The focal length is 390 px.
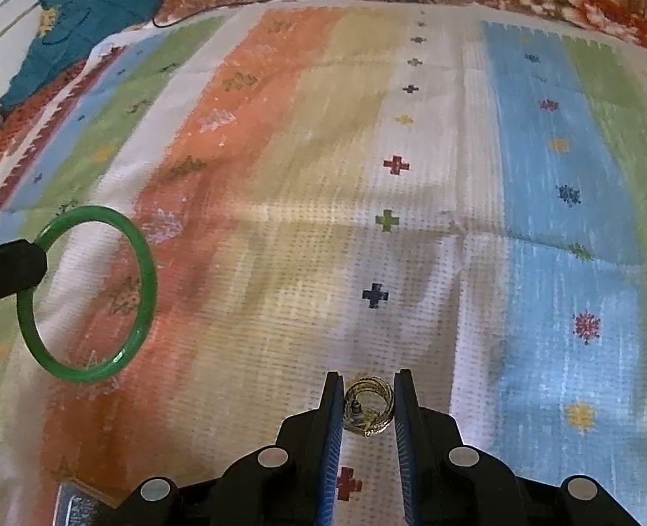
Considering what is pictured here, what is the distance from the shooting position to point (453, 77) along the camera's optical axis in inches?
13.77

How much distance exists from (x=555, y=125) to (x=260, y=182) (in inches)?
10.78

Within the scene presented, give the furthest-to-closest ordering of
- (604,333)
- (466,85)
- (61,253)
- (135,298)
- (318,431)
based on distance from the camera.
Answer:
1. (466,85)
2. (61,253)
3. (135,298)
4. (604,333)
5. (318,431)

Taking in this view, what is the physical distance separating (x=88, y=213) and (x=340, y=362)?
0.159 meters

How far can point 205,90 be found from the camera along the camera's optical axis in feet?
1.320

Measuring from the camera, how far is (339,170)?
0.297 meters

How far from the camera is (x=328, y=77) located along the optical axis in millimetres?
376

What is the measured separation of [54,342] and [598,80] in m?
0.628

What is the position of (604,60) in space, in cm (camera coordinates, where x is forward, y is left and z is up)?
(36.4, -36.5, 29.1)

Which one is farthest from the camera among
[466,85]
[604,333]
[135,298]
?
[466,85]

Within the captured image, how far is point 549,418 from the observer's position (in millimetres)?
180

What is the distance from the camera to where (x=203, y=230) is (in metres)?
0.295

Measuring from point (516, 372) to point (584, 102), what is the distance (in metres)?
0.316

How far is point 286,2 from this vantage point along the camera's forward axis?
521 mm

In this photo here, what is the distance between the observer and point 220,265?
10.80 inches

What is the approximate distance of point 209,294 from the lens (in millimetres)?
264

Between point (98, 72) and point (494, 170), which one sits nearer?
point (494, 170)

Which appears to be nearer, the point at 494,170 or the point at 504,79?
the point at 494,170

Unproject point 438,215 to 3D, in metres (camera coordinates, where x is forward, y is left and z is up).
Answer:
(0.258, -0.079, 0.034)

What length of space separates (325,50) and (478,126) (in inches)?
8.56

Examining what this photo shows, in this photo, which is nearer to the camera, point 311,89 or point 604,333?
point 604,333

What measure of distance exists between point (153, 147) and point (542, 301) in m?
0.381

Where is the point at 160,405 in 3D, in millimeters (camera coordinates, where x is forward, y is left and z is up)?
(227, 111, -91)
